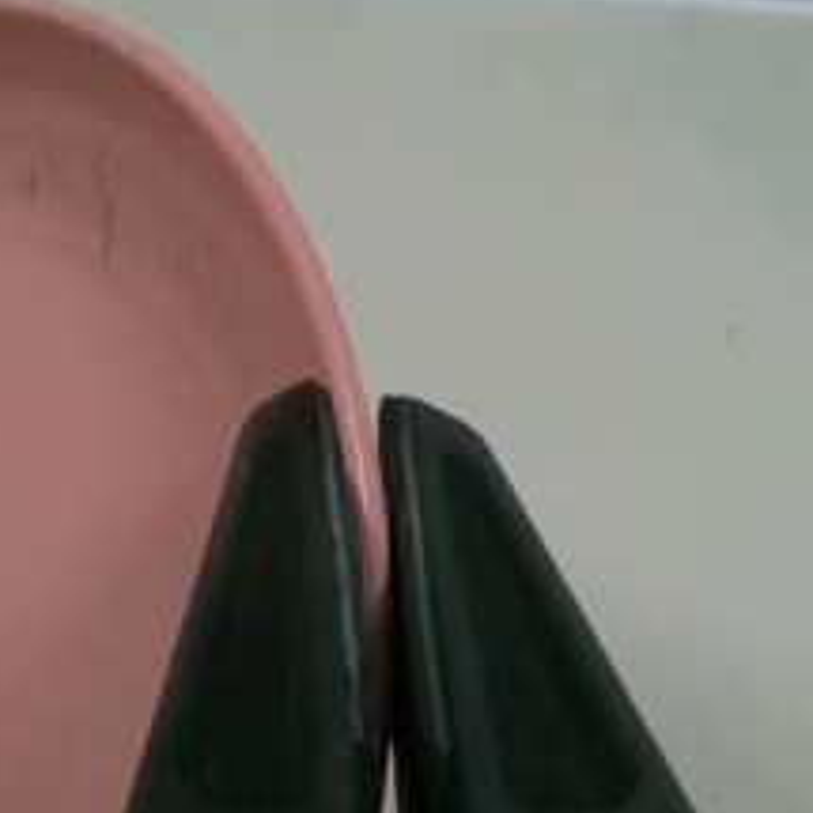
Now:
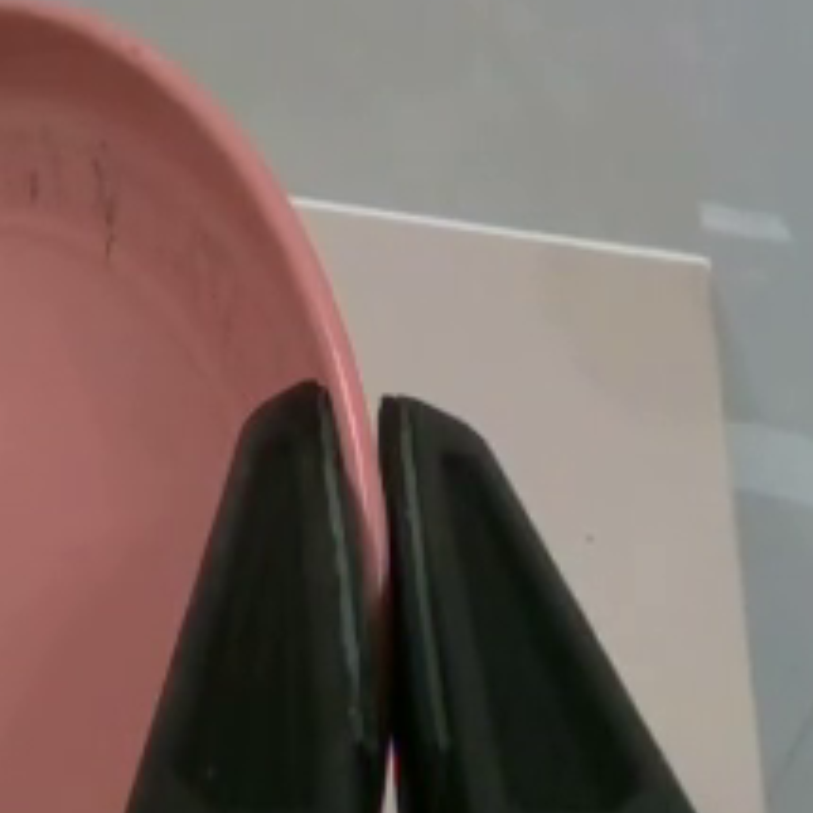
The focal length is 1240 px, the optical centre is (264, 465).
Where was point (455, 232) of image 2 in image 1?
[559, 3]
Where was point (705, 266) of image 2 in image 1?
out of view
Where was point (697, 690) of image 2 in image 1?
out of view
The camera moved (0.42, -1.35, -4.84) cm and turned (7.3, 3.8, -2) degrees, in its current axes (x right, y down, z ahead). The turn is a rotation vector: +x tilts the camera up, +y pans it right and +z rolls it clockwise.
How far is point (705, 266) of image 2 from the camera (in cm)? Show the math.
Same point in image 1: out of view, so can't triangulate
Depth ≈ 65.7 cm
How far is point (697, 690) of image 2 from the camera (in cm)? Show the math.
Same point in image 1: out of view, so can't triangulate
Depth ≈ 48.0 cm
